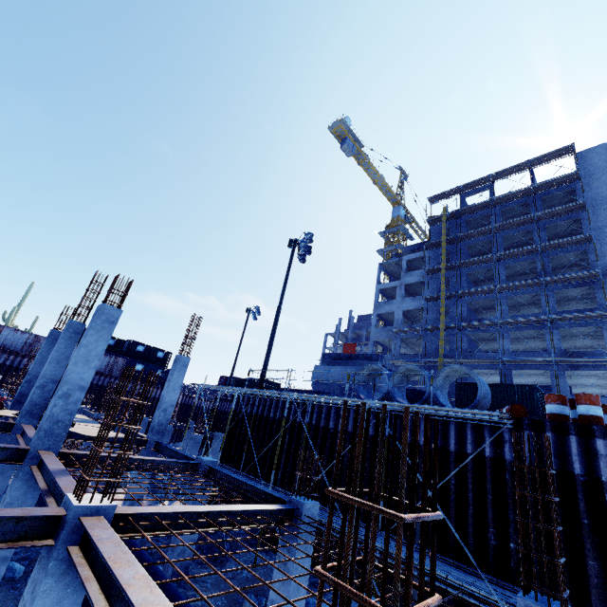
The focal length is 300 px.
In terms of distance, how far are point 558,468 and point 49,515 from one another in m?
11.0

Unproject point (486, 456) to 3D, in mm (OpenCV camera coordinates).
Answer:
(5447, 4570, 9055)

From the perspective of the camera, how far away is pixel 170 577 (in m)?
9.66

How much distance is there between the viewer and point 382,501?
10.4 m

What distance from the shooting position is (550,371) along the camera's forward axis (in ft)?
91.2

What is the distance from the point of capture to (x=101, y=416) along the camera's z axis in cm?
2095

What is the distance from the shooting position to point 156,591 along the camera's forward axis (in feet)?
10.1

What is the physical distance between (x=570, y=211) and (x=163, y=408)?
41.1 meters

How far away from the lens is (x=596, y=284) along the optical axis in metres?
28.1

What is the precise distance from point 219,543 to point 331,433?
20.9ft

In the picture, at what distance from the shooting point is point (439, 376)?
11.5 metres

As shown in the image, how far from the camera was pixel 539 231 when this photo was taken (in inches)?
1303

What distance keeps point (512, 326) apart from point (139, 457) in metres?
34.3

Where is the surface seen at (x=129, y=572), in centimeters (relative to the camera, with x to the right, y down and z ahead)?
(-190, 294, 332)

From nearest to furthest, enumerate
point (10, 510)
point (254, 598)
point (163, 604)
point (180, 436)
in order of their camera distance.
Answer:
point (163, 604), point (10, 510), point (254, 598), point (180, 436)

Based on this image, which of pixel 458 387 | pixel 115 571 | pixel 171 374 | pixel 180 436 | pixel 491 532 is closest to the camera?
pixel 115 571

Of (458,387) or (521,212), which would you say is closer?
(458,387)

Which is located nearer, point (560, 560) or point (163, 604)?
point (163, 604)

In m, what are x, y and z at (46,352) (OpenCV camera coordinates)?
(-13.41, 2.55, 15.87)

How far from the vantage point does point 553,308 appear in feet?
97.1

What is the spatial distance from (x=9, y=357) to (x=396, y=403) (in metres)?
36.5

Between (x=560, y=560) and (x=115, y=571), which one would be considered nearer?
(x=115, y=571)

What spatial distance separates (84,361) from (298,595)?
8.21m
